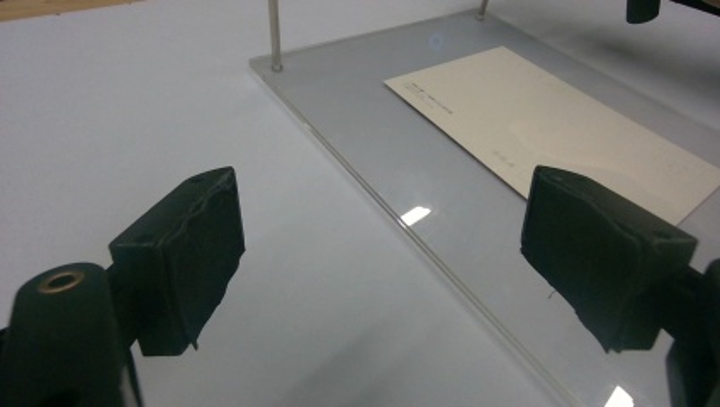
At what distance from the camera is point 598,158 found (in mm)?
232

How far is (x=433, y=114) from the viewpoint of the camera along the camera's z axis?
0.245 meters

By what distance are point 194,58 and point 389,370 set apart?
24.8 cm

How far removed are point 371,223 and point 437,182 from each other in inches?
1.92

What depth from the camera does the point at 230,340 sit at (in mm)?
135

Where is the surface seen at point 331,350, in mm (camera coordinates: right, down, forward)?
(-11, 55, 137)

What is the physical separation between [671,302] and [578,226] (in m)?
0.021

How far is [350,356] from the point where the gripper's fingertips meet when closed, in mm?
68

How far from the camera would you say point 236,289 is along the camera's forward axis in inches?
5.89

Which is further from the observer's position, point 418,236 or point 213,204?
point 418,236

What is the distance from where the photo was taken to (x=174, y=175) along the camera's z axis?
0.614 ft

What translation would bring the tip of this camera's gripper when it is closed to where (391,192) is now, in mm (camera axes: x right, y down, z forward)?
(12, -1, 87)

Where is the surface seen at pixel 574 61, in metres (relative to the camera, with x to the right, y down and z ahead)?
(0.189, -0.125, 0.323)

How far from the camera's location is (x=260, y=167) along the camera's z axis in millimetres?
198

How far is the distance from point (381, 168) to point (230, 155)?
0.083 metres

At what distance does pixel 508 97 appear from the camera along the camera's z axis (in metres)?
0.269

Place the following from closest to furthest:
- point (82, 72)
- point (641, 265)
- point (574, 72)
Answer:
point (641, 265), point (82, 72), point (574, 72)

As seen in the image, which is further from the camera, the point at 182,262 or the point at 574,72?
the point at 574,72

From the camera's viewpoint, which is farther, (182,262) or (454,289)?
(454,289)

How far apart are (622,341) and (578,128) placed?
0.220 meters

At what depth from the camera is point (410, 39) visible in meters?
0.318

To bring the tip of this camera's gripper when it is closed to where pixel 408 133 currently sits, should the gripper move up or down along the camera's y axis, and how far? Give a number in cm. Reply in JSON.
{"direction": "up", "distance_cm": 3.9}

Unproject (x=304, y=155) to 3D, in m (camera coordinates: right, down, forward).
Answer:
(-0.031, -0.027, 0.207)

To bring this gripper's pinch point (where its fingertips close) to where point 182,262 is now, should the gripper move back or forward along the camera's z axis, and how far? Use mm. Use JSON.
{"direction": "back", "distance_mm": 37}

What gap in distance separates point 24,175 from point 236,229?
157 mm

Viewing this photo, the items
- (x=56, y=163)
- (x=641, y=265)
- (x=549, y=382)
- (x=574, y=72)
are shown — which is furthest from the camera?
(x=574, y=72)

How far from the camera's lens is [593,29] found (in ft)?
1.250
